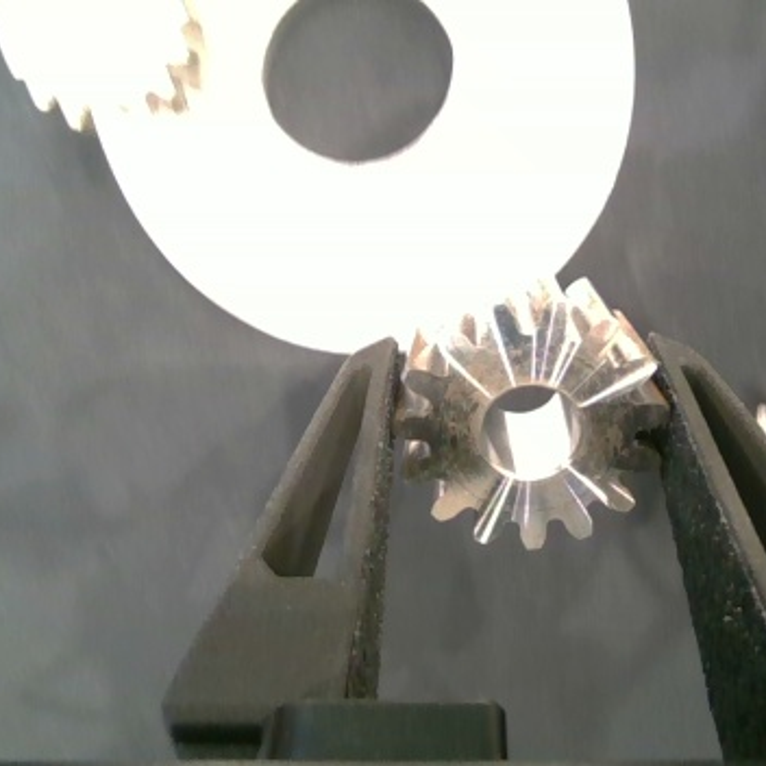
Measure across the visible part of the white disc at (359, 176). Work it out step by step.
Real size: about 13.2 cm
Endpoints: (116, 176), (614, 176)
Apparent size = 614 - 116 = 498 px
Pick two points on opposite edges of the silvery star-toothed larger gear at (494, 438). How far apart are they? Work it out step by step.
Real size: about 4.3 cm
Endpoints: (407, 476), (653, 371)
Apparent size = sqrt((653 - 407)^2 + (476 - 371)^2) = 267 px
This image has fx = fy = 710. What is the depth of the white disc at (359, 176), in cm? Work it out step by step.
Distance = focal length * real size / apparent size = 710 * 13.2 / 498 = 18.8 cm
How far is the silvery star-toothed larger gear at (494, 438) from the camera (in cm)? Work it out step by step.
Distance = focal length * real size / apparent size = 710 * 4.3 / 267 = 11.4 cm
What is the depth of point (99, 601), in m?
0.226
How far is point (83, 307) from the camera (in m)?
0.201
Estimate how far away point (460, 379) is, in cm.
10.7
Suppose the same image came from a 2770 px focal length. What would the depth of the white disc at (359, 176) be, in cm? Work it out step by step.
Distance = focal length * real size / apparent size = 2770 * 13.2 / 498 = 73.4 cm
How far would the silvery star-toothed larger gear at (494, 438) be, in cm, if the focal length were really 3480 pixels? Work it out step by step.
Distance = focal length * real size / apparent size = 3480 * 4.3 / 267 = 56.0 cm
